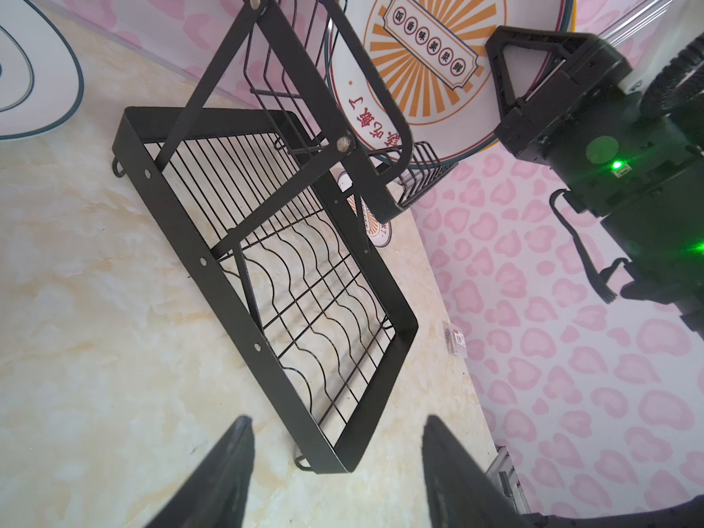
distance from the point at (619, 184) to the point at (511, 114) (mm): 76
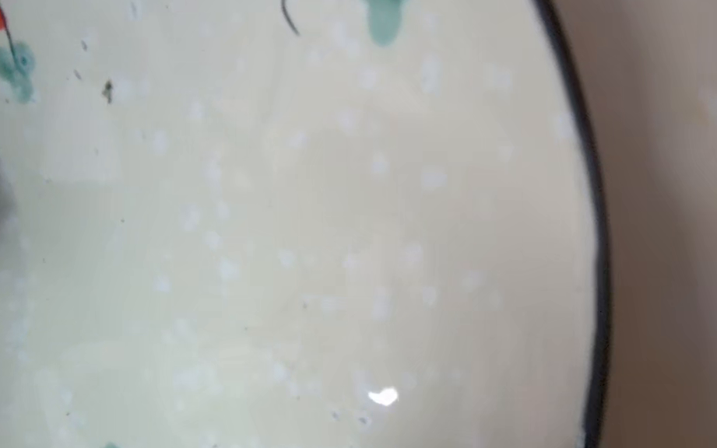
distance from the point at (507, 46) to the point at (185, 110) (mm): 78
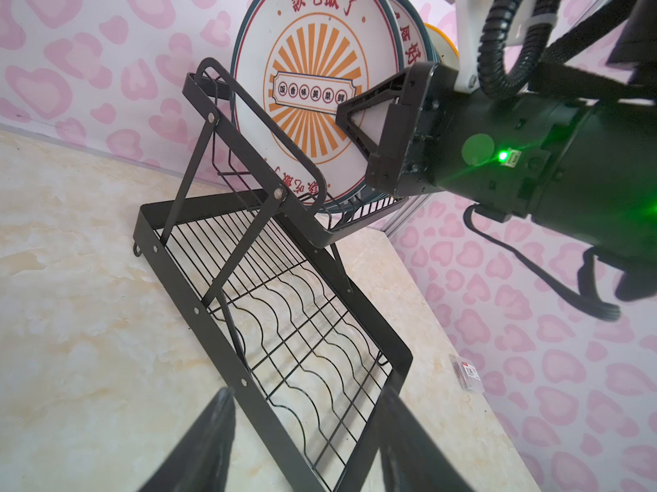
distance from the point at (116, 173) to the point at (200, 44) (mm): 243
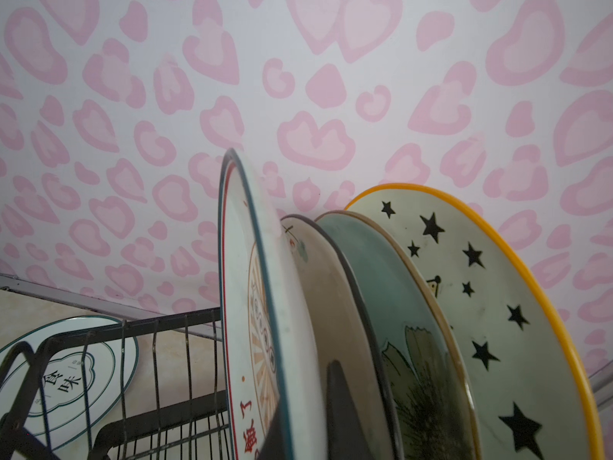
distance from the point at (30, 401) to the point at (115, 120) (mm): 311
